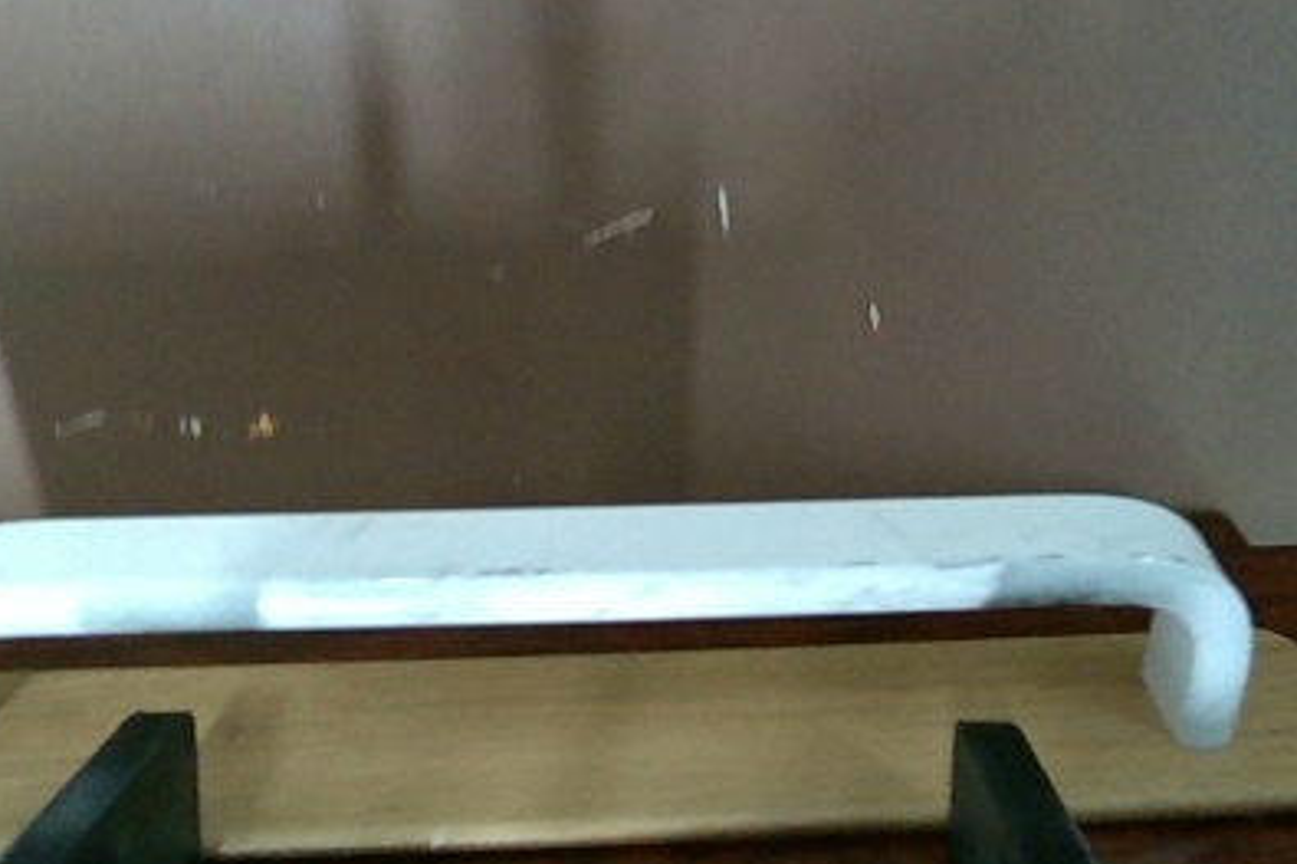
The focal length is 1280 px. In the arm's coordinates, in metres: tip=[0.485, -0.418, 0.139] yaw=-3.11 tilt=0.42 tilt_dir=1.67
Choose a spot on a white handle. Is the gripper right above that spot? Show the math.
White handle: at (543, 566)
Spot straight below the gripper: (585, 227)
Gap right in the image ≈ -0.004 m
Gap up in the image ≈ 0.015 m, after correcting for the viewing angle (in raw pixels, the point is below the landing spot)
Image right, in the arm's axes = (cos(yaw), sin(yaw)) = (cos(-3.11), sin(-3.11)) = (-1.000, -0.032)
Image up, in the arm's axes = (-sin(yaw), cos(yaw)) = (0.032, -1.000)
Move = gap right × image right + gap up × image up = -0.004 × (-1.000, -0.032) + 0.015 × (0.032, -1.000) = (0.004, -0.015) m
Goal = tip + move = (0.485, -0.418) + (0.004, -0.015) = (0.489, -0.433) m
Distance to move = √(0.004² + (-0.015)²) = 0.016 m
Lined up (within 0.02 m)? 0.016 < 0.02, so yes
